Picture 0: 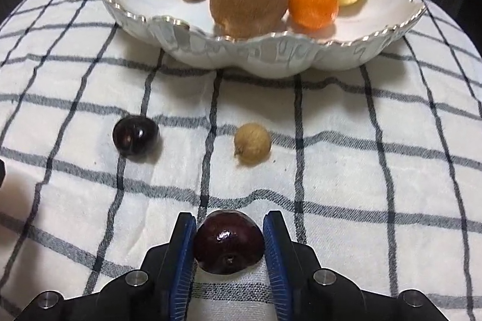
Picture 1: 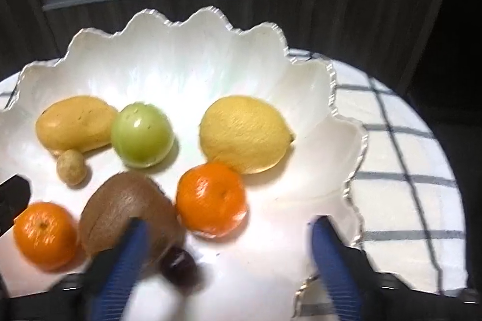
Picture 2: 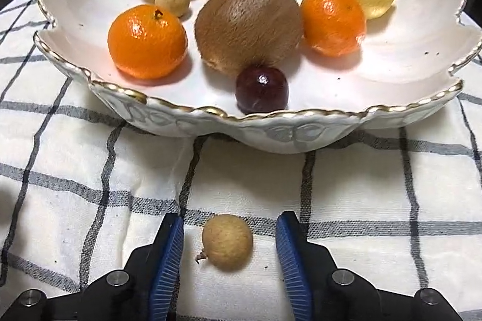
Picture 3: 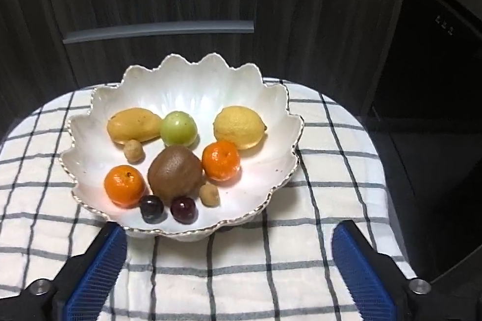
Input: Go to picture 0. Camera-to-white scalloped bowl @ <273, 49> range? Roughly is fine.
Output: 15 centimetres or so.
